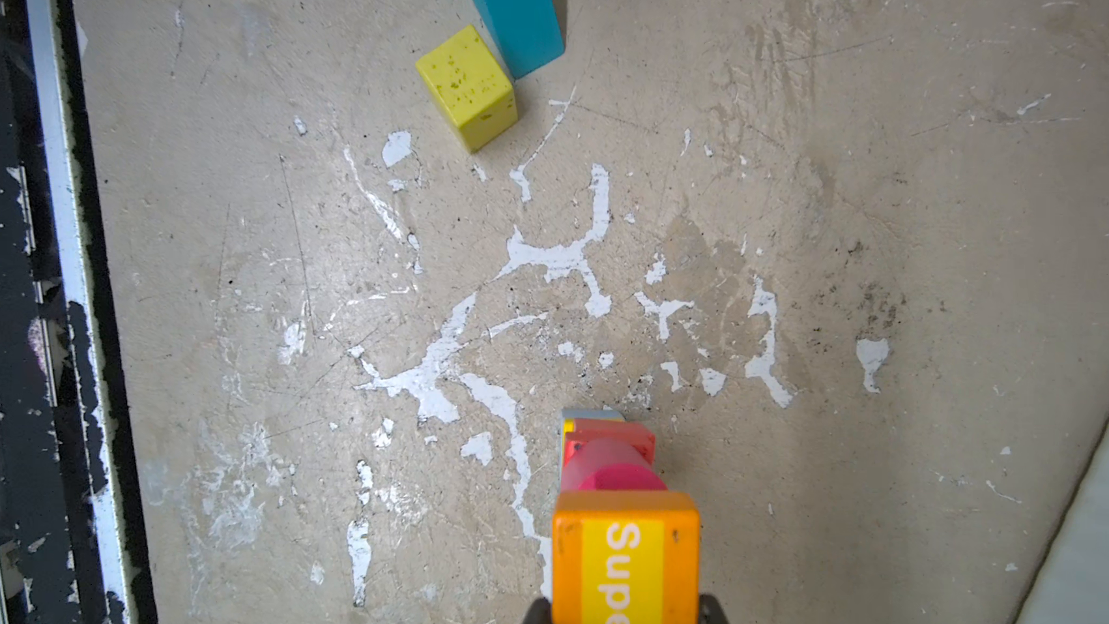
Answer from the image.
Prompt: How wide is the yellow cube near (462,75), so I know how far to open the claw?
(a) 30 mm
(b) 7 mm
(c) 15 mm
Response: (a)

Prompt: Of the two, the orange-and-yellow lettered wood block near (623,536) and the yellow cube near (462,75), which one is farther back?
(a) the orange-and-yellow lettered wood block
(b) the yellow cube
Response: (b)

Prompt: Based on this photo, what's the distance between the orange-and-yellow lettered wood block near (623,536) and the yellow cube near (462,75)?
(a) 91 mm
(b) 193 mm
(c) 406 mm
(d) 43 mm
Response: (b)

